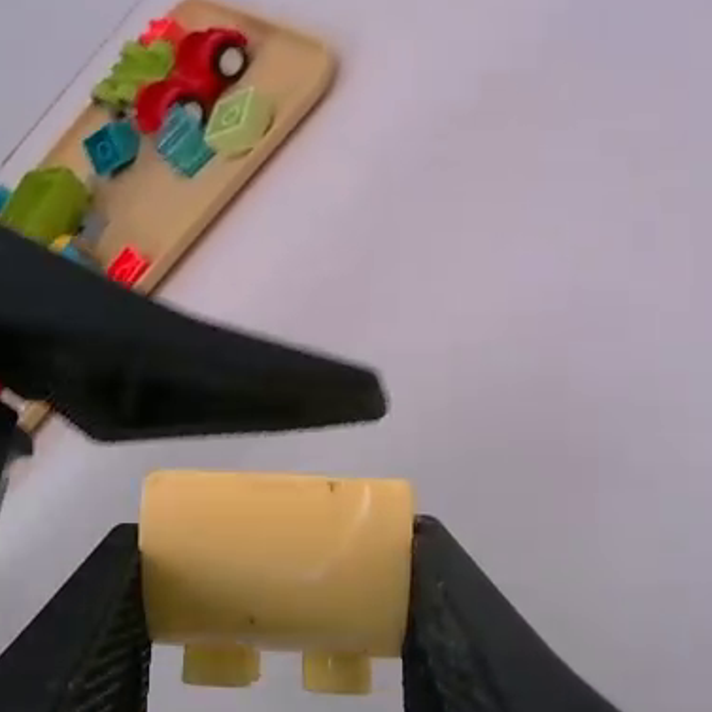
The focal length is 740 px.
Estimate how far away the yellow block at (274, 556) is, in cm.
8.8
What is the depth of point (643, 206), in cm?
27.6
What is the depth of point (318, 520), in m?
0.09
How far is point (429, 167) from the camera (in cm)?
36.0
